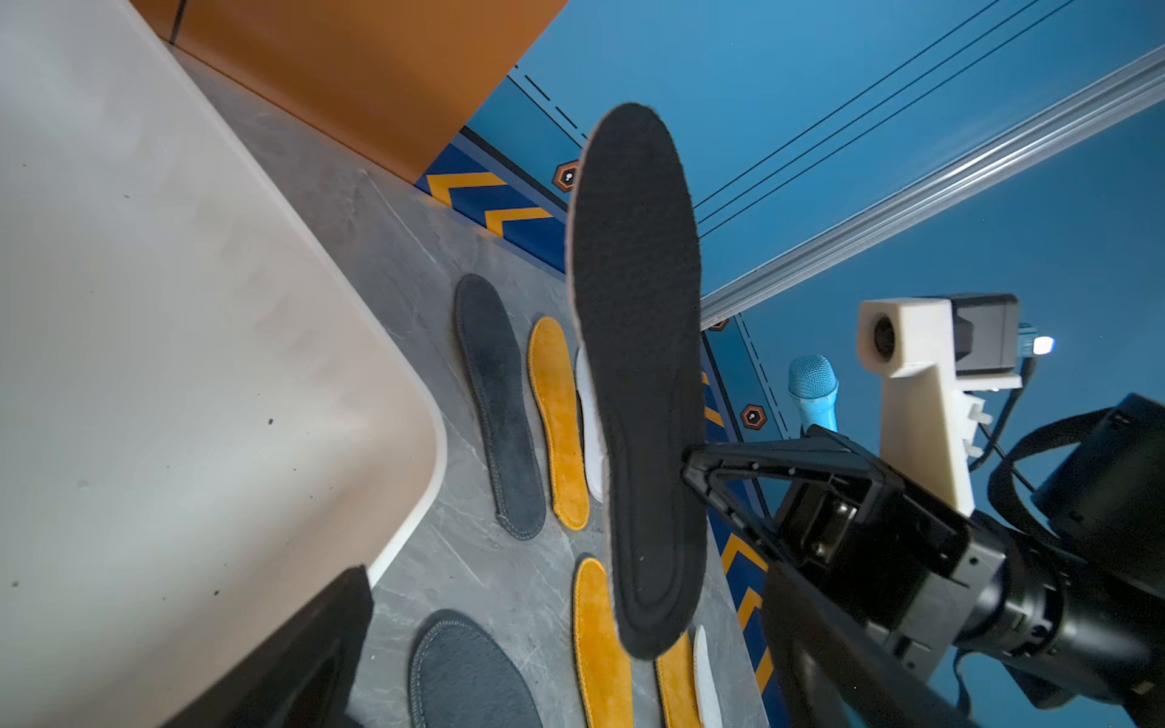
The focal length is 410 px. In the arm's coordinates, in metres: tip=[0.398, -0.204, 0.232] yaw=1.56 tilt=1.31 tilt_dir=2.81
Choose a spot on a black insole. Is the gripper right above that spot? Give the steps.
Black insole: pixel (633, 244)
Spot straight below the gripper: (244, 659)
Error right in the picture ≈ 0.018 m
Error up in the picture ≈ 0.124 m
Picture right, in the arm's axes = (cos(yaw), sin(yaw)) = (cos(1.56), sin(1.56)) = (0.011, 1.000)
Picture up, in the arm's axes = (-sin(yaw), cos(yaw)) = (-1.000, 0.011)
Move = error right × picture right + error up × picture up = 0.018 × (0.011, 1.000) + 0.124 × (-1.000, 0.011) = (-0.124, 0.019) m
Goal = tip + move = (0.398, -0.204) + (-0.124, 0.019) = (0.274, -0.185) m
Length of the move = √((-0.124)² + 0.019²) = 0.125 m
Lined up (within 0.02 m)? 0.125 ≥ 0.02, so no
